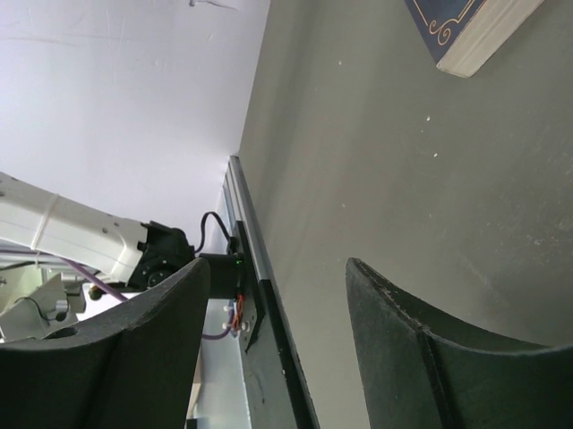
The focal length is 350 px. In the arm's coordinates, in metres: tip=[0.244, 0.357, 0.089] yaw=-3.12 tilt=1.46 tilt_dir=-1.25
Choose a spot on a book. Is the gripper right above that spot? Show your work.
Book: at (462, 31)
Spot straight below the gripper: (421, 278)
Error right in the picture ≈ 0.069 m
Error up in the picture ≈ 0.083 m
Picture right, in the arm's axes = (cos(yaw), sin(yaw)) = (cos(-3.12), sin(-3.12)) = (-1.000, -0.022)
Picture up, in the arm's axes = (-sin(yaw), cos(yaw)) = (0.022, -1.000)
Move = error right × picture right + error up × picture up = 0.069 × (-1.000, -0.022) + 0.083 × (0.022, -1.000) = (-0.067, -0.085) m
Target = tip + move = (0.244, 0.357) + (-0.067, -0.085) = (0.177, 0.272) m
Length of the move = √((-0.067)² + (-0.085)²) = 0.108 m
Lined up (within 0.02 m)? 0.108 ≥ 0.02, so no
